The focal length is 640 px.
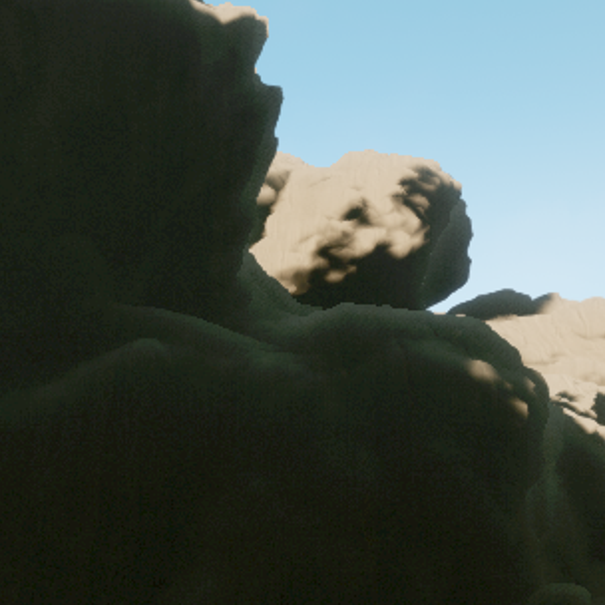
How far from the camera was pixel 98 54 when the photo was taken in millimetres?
31978

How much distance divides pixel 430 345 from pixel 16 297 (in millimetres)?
17797

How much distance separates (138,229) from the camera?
1291 inches

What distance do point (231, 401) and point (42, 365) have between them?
29.3 feet

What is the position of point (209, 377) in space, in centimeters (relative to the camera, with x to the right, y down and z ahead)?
(-396, 322, 2626)

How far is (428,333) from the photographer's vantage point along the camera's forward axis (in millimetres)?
29249

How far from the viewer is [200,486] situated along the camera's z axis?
78.4 feet

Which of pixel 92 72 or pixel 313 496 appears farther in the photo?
pixel 92 72

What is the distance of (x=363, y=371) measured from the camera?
87.5 ft

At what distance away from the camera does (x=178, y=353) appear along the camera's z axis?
26.6 meters

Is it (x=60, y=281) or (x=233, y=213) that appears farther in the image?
(x=233, y=213)

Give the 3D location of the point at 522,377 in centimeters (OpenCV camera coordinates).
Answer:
(859, 319, 2664)

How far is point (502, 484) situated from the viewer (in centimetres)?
2282

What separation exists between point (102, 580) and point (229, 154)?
76.7 feet

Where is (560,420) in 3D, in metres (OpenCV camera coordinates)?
(14.95, 7.30, 39.33)

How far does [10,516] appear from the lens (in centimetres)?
2203

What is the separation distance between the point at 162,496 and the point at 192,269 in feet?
48.5

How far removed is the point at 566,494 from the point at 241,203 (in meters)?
24.9

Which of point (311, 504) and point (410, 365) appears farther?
point (410, 365)

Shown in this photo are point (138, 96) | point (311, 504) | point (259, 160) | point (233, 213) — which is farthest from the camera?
point (259, 160)

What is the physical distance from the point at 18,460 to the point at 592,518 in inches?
1369

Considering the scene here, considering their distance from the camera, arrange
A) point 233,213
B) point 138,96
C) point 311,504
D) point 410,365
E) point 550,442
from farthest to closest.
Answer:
point 233,213 → point 138,96 → point 550,442 → point 410,365 → point 311,504

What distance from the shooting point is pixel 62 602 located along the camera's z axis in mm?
20902
